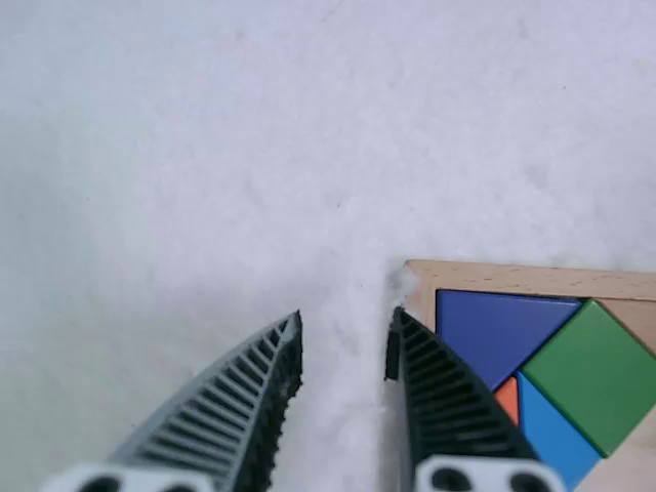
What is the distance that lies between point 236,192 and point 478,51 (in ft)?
0.346

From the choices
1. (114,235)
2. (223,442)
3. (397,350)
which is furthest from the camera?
(114,235)

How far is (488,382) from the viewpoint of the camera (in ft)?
0.440

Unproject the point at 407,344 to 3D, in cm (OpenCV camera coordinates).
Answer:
(2.3, 2.7, 11.9)

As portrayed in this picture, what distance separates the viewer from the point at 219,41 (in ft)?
0.578

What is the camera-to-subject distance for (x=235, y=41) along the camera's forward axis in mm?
176

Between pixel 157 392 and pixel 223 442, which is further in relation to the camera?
pixel 157 392

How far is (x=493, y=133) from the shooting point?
16.7 cm

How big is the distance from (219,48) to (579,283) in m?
0.148

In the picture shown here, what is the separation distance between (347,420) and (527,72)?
0.140m

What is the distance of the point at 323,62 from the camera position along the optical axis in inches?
6.87

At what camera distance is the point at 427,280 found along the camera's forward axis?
14.4 centimetres

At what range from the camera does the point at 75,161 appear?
0.531ft

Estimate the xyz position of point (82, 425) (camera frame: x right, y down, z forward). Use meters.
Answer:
(-0.070, 0.055, 0.139)

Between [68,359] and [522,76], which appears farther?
[522,76]

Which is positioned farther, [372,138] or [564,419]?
[372,138]

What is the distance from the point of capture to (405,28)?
0.179 metres

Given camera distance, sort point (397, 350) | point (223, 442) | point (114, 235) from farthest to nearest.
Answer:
1. point (114, 235)
2. point (397, 350)
3. point (223, 442)

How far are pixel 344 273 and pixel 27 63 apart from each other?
140 mm

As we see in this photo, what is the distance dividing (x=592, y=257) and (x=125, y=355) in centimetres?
15.4

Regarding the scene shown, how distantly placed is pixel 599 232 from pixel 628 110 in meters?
0.050

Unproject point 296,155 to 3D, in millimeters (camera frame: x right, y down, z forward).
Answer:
(-7, -30, 164)

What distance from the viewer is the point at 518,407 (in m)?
0.131
